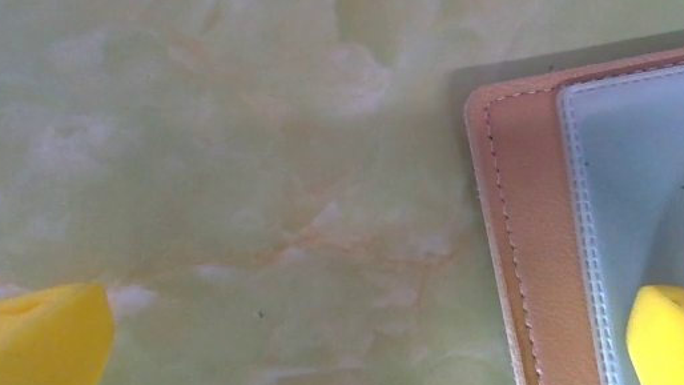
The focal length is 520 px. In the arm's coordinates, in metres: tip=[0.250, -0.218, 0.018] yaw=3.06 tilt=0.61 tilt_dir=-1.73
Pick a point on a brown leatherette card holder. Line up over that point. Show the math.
Brown leatherette card holder: pixel (513, 116)
Where the gripper would land: (367, 272)
Gap right in the image ≈ 0.029 m
Gap up in the image ≈ 0.031 m
Image right, in the arm's axes = (cos(yaw), sin(yaw)) = (cos(3.06), sin(3.06)) = (-0.997, 0.082)
Image up, in the arm's axes = (-sin(yaw), cos(yaw)) = (-0.082, -0.997)
Move = gap right × image right + gap up × image up = 0.029 × (-0.997, 0.082) + 0.031 × (-0.082, -0.997) = (-0.031, -0.029) m
Goal = tip + move = (0.250, -0.218) + (-0.031, -0.029) = (0.219, -0.247) m
Distance to move = √((-0.031)² + (-0.029)²) = 0.042 m
Lined up before the move (within 0.02 m)? 0.042 ≥ 0.02, so no
